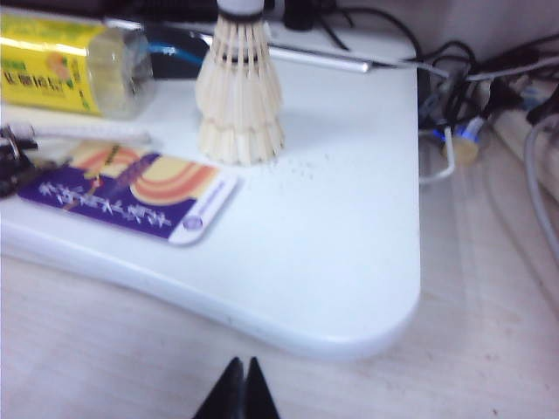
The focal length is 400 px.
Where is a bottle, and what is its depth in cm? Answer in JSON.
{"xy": [66, 65], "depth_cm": 26.9}
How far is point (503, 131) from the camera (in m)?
0.423
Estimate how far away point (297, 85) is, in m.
0.370
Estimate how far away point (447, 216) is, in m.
0.329
